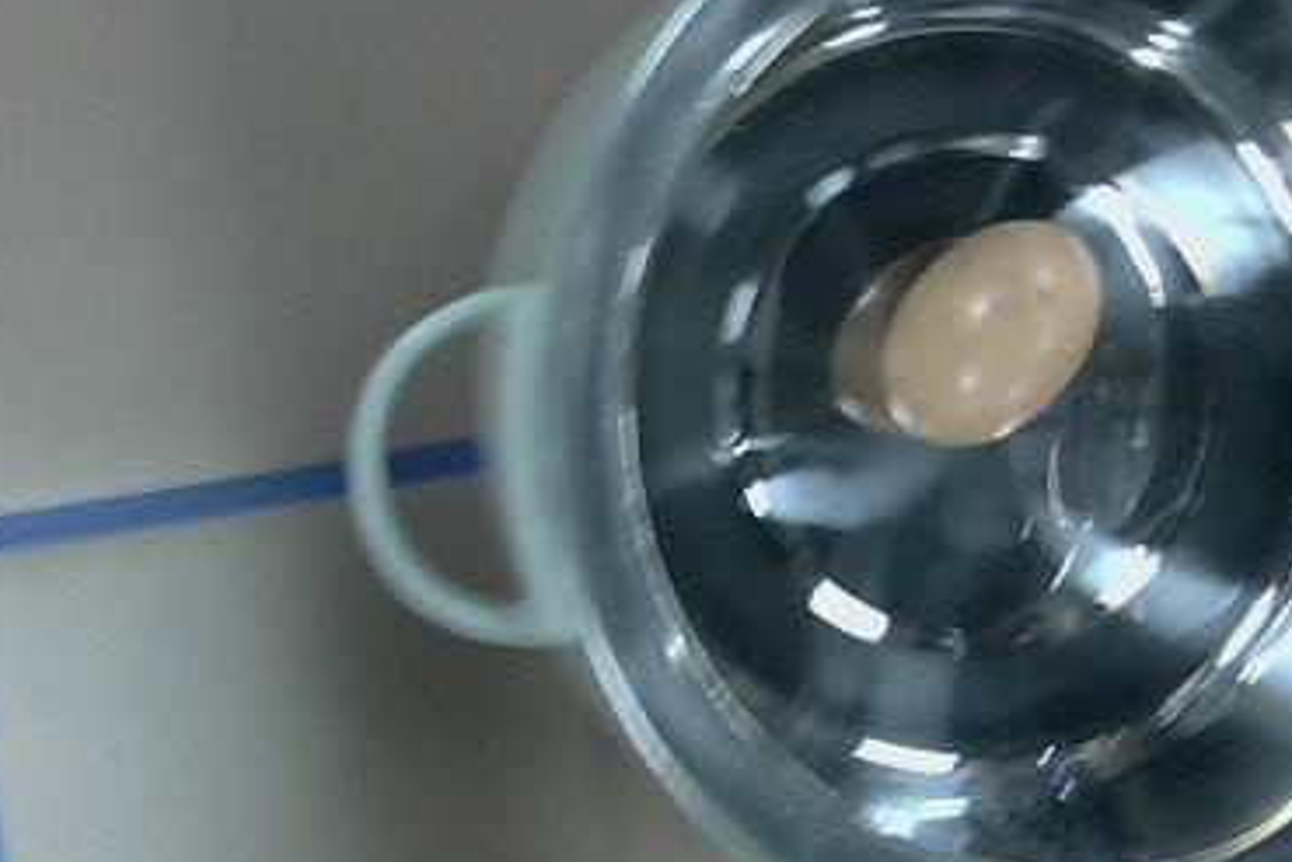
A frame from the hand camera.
- Tell me how long the beige knob is, end to end. Use centimetres.
- 6 cm
- How wide does the beige knob measure? Use centimetres.
- 4 cm
